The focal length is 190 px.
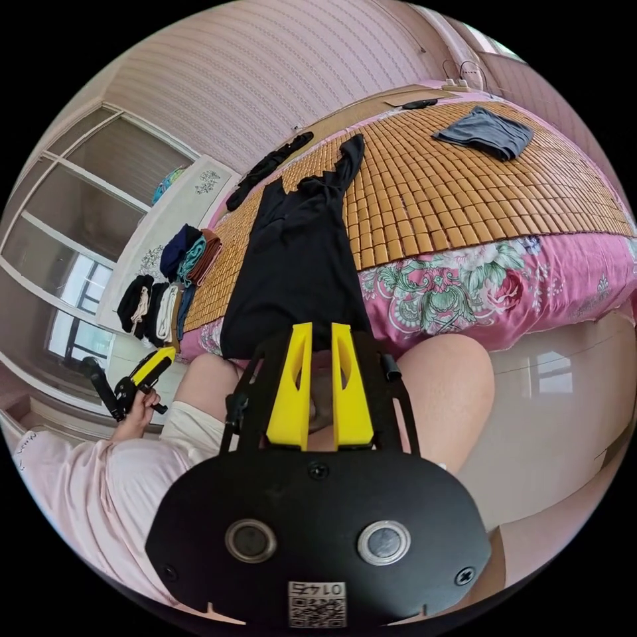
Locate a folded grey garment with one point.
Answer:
(487, 133)

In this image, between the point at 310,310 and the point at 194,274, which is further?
the point at 194,274

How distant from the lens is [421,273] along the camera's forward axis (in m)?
0.253

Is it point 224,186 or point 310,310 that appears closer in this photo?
point 310,310

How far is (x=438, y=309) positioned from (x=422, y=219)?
0.167 m

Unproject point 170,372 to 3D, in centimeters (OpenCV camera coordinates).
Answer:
(-115.3, 37.2, 112.7)

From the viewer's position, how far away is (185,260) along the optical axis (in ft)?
2.475

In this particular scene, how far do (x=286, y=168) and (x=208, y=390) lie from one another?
1.122 meters

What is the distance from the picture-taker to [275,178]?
0.842 meters

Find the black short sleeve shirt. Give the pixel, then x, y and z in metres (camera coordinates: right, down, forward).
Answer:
(292, 265), at (-0.065, -0.136, 0.419)

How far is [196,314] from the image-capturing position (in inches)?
30.10

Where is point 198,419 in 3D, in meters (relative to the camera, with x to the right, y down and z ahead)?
(-0.280, 0.218, 0.342)

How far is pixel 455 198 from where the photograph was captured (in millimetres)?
241

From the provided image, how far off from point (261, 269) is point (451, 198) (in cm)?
48.2

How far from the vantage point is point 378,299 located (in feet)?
0.925

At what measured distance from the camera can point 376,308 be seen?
283 mm

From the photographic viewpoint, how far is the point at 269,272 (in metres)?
0.462

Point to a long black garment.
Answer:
[269,166]

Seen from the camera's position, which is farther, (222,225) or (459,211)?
(222,225)

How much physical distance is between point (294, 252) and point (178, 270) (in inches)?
28.81
